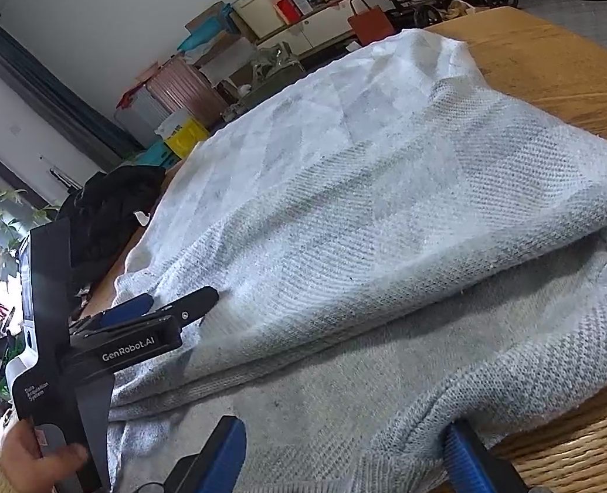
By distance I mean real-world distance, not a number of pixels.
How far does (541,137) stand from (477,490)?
0.20 m

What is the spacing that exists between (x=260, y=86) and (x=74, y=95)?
2384 millimetres

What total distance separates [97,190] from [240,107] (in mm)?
2059

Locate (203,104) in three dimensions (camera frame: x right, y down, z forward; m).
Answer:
(-0.817, -1.194, 2.724)

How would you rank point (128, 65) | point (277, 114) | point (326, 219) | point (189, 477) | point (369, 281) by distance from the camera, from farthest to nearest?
1. point (128, 65)
2. point (277, 114)
3. point (326, 219)
4. point (369, 281)
5. point (189, 477)

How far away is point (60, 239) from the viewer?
0.19 m

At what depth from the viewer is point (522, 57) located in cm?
31.7

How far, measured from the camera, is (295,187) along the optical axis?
0.960ft

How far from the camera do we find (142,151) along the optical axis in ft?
11.29

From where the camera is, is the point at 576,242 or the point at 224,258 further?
the point at 224,258

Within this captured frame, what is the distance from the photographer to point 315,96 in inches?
19.83

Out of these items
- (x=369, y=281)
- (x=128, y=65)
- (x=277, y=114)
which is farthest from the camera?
(x=128, y=65)

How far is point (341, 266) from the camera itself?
0.21m

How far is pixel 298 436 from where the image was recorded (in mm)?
163

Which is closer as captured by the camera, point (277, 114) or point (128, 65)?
point (277, 114)

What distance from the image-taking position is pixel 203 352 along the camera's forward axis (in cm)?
21.9

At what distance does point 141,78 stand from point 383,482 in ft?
11.54

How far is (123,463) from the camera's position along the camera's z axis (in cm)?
22.3

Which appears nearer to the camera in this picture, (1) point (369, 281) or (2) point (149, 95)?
(1) point (369, 281)

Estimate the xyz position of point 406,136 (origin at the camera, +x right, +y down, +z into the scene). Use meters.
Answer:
(0.077, -0.088, 0.266)

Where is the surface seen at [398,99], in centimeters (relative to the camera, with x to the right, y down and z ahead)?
(9.3, -15.9, 34.9)

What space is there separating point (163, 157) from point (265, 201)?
9.351 ft
